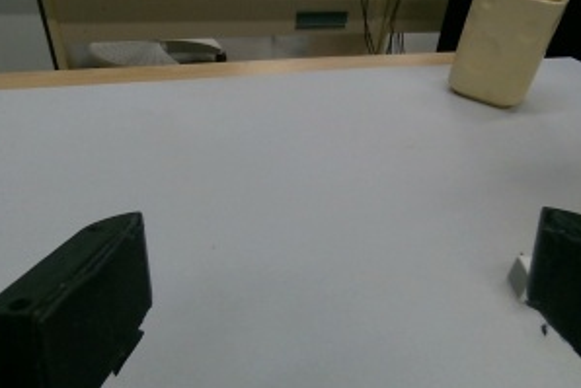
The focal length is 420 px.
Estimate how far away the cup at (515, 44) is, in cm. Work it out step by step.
True size ≈ 8.2 cm
Edge pixels: (465, 28), (544, 54)
Size in pixels = sqrt((544 - 465)^2 + (54 - 28)^2) = 83 px
Distance from the camera = focal length * true size / size in pixels = 420 * 8.2 / 83 = 41.5 cm
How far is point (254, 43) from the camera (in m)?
2.177
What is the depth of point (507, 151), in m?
0.382
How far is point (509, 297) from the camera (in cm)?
24.1
